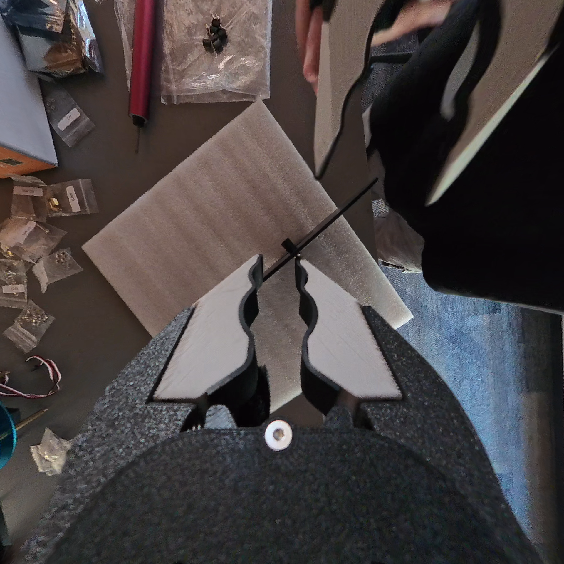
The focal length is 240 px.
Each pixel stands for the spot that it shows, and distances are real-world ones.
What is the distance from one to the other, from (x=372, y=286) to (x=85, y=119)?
1.290 feet

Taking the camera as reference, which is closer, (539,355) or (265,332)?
(265,332)

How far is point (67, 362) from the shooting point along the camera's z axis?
31.6 cm

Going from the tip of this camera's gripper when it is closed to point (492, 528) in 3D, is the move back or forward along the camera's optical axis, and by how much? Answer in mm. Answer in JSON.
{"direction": "back", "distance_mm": 111}

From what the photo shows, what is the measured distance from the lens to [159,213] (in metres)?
0.29

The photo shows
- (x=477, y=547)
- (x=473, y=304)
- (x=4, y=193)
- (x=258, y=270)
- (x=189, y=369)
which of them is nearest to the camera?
(x=477, y=547)

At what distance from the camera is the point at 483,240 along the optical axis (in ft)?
0.97

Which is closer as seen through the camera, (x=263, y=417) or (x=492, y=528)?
(x=492, y=528)

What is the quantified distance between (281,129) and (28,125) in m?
0.28

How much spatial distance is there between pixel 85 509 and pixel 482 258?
1.339 ft

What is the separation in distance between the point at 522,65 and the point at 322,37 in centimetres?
8.5

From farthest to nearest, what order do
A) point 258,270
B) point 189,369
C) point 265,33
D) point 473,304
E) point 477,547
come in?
point 473,304 → point 265,33 → point 258,270 → point 189,369 → point 477,547

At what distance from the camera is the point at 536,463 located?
4.673ft

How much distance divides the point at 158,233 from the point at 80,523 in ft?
0.96

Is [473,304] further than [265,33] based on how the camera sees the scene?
Yes

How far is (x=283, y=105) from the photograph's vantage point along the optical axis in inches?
10.61

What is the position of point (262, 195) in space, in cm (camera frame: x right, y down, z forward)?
(-2.3, -10.2, 27.9)

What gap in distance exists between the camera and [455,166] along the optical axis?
0.12m

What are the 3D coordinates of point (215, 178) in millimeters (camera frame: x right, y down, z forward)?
(-79, -122, 279)

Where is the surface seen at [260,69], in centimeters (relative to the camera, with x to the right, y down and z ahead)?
(-2.4, -23.7, 26.4)

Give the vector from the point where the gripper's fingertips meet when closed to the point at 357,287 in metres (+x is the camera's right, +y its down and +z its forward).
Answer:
(0.091, 0.021, 0.133)

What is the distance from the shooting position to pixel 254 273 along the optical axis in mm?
121

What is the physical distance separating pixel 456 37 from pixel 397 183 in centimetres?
20.2

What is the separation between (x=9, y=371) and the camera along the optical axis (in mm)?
321

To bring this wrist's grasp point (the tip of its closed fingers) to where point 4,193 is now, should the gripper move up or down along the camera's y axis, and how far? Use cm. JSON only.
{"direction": "up", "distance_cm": 9.6}

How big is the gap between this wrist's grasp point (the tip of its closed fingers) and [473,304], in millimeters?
1615

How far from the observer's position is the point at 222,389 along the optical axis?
6.5 centimetres
